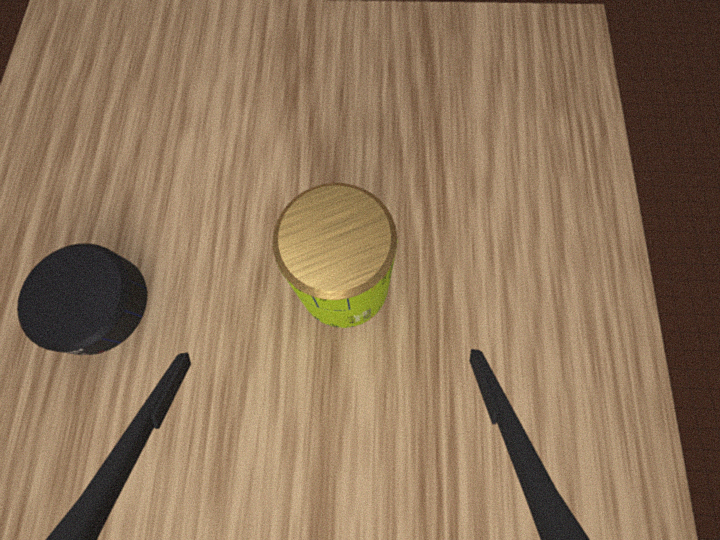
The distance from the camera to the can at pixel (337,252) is 24 cm.
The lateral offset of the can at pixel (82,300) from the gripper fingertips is 19 cm to the left.
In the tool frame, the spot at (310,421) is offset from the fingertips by 2 cm to the left, 15 cm down and 9 cm forward.
